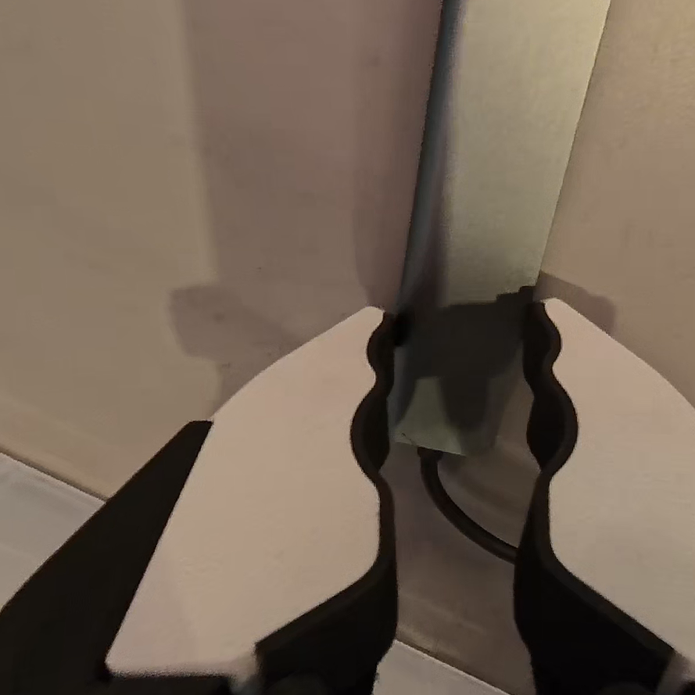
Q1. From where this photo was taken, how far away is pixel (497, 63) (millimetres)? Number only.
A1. 109

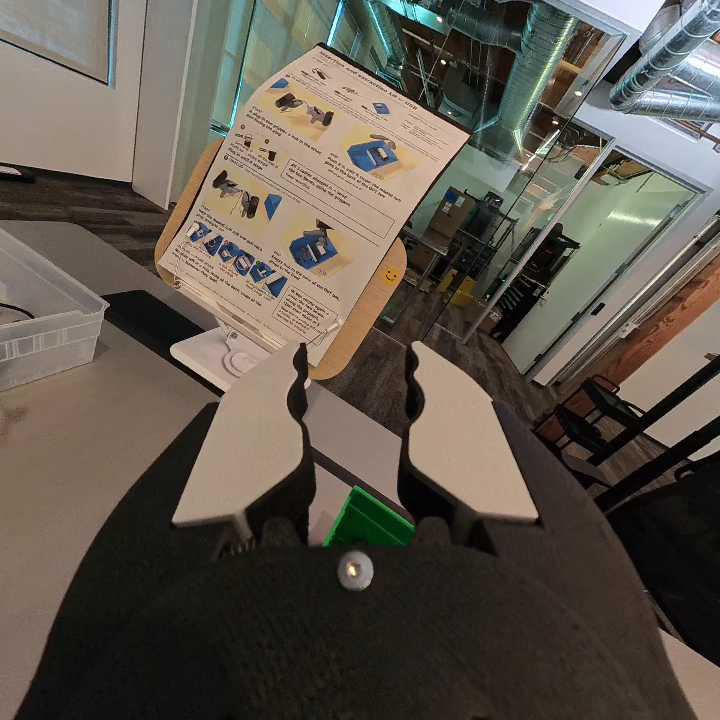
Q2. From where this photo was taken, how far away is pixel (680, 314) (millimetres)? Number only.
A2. 2113

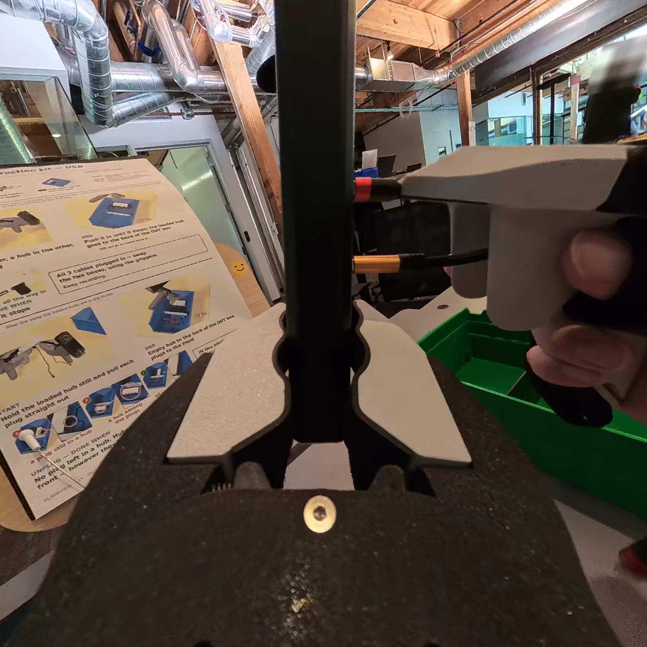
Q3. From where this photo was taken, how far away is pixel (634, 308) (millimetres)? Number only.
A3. 81

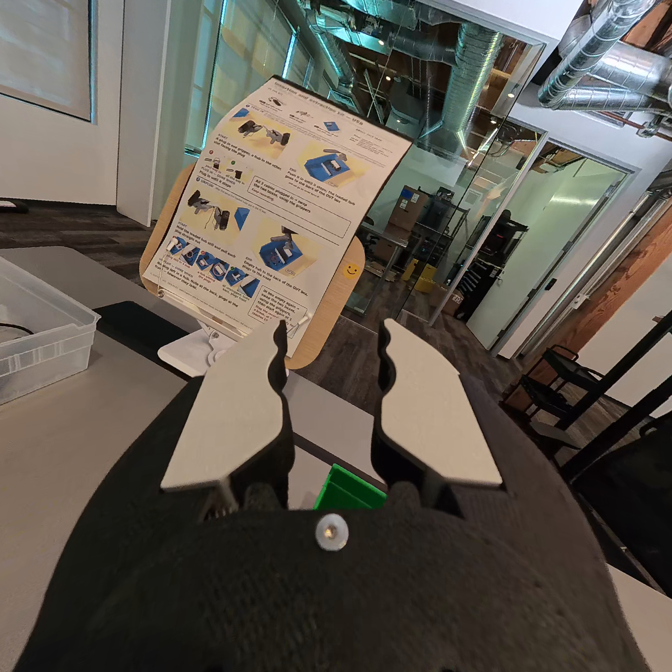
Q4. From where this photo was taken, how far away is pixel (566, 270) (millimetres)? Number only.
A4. 3342

